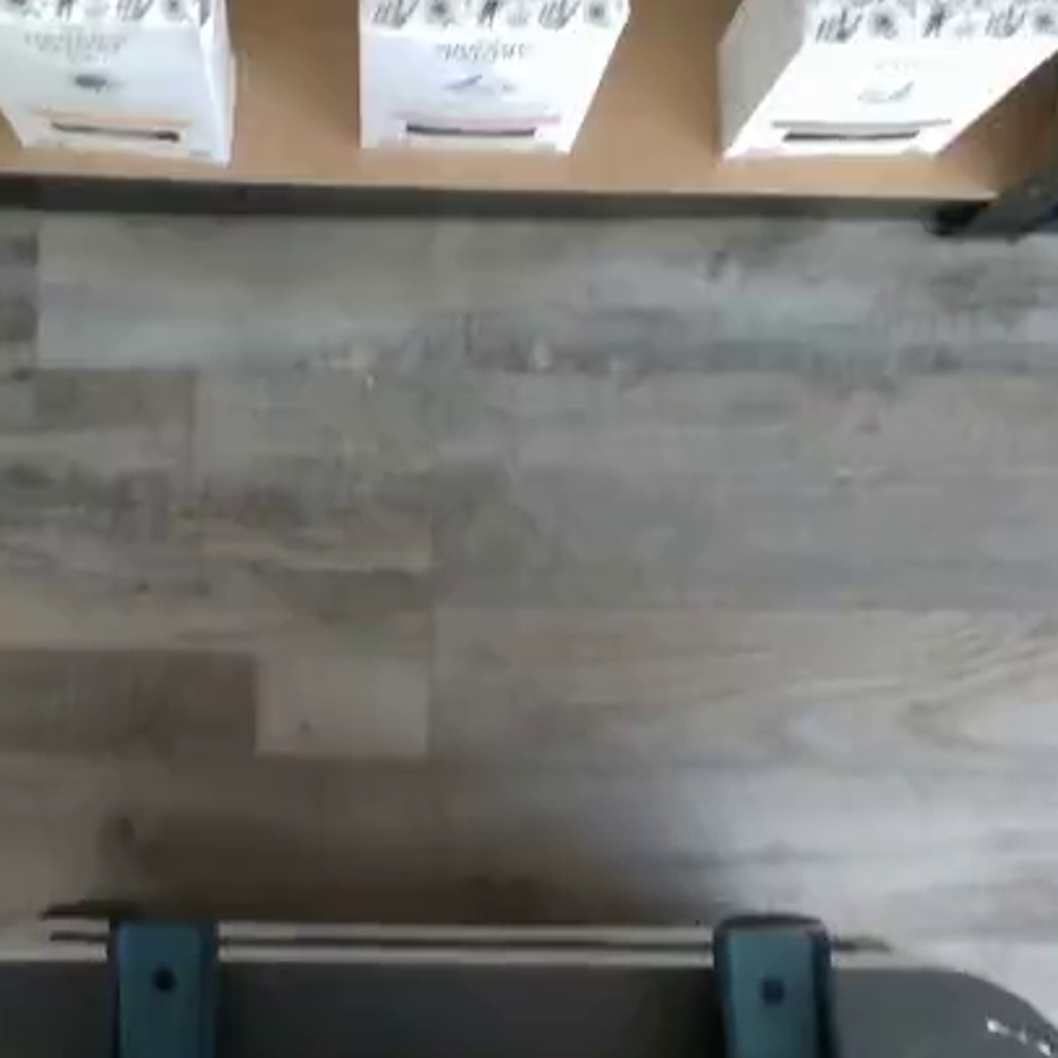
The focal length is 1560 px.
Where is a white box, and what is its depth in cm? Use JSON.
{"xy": [866, 56], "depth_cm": 73.6}
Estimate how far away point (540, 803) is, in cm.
95.0
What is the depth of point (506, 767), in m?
0.951
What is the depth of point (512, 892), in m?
0.948
